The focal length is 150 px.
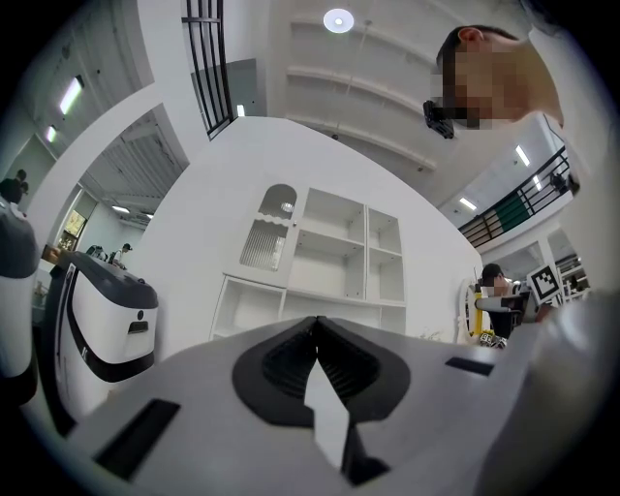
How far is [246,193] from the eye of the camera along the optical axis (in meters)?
1.135

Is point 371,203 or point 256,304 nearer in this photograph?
point 256,304

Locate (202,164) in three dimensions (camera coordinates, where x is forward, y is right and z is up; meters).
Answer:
(1.243, -1.190, 0.894)

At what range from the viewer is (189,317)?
721 mm

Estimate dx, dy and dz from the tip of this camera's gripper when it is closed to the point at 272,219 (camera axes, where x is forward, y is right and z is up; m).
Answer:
(0.626, -0.215, 0.193)

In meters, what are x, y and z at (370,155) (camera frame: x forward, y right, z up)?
(4.438, 2.020, 3.184)

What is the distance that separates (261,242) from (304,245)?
32.6 centimetres

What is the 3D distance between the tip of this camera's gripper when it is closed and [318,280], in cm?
83.7

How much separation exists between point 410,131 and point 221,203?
222.97 inches

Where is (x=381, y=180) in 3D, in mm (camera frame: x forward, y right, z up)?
(1504, 784, 754)

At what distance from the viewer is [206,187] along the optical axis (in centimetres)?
111.7

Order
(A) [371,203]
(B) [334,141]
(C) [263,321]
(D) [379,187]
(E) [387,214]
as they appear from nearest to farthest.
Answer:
1. (C) [263,321]
2. (E) [387,214]
3. (A) [371,203]
4. (D) [379,187]
5. (B) [334,141]

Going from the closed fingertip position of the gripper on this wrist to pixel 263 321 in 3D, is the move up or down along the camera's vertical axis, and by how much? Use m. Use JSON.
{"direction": "down", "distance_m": 0.402}

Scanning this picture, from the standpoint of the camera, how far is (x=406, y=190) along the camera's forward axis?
5.097 ft

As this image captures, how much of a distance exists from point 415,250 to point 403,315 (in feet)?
2.312

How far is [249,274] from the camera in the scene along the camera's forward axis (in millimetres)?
608

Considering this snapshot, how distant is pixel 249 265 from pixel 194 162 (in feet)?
5.297

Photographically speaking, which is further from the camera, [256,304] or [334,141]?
[334,141]

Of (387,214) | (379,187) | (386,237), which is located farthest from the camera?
(379,187)

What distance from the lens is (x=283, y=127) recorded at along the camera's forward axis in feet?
5.607

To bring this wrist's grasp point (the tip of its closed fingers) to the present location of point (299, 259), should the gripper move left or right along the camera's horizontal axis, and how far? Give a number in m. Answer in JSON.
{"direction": "left", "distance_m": 0.093}

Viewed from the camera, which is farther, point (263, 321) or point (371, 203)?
point (371, 203)

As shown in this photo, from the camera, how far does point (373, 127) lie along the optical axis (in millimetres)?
3673

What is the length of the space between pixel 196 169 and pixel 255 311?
1566 millimetres

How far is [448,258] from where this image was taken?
124.2 centimetres

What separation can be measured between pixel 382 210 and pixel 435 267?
83.8cm

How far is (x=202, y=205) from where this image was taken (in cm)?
103.9
